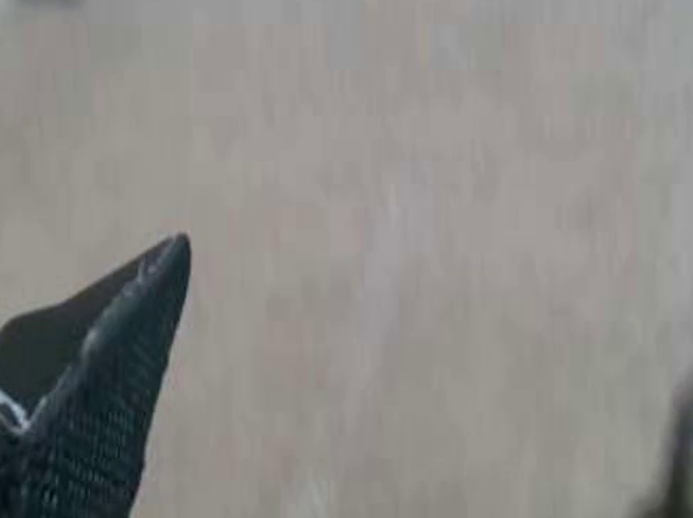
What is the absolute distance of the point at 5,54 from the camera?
117.5 cm

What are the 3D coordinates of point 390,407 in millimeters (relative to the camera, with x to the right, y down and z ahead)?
(43, 105, 656)

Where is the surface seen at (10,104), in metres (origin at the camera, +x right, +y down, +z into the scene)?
(-0.499, -0.173, 1.083)

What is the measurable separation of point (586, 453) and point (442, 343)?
0.528ft

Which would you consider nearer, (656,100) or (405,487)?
(405,487)

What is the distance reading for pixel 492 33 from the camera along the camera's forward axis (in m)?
0.982

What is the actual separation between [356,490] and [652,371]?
0.926ft

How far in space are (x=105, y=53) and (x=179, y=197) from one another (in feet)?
1.121

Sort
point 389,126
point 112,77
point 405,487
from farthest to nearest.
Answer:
1. point 112,77
2. point 389,126
3. point 405,487

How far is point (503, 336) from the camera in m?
0.678

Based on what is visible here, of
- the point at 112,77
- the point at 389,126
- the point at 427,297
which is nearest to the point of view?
the point at 427,297

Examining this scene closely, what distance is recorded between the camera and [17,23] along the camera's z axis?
4.047 ft

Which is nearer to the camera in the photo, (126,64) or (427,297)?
(427,297)

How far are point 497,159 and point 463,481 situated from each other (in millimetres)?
336

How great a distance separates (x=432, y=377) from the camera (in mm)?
666

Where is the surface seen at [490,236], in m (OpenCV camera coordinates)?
(0.159, -0.018, 0.757)

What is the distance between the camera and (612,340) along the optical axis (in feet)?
2.142

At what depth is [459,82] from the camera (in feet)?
3.041

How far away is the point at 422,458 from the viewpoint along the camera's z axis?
61.8 cm

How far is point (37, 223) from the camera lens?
90.7cm

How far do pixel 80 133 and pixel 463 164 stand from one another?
541 mm

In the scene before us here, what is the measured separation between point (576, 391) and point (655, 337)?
9.2 centimetres
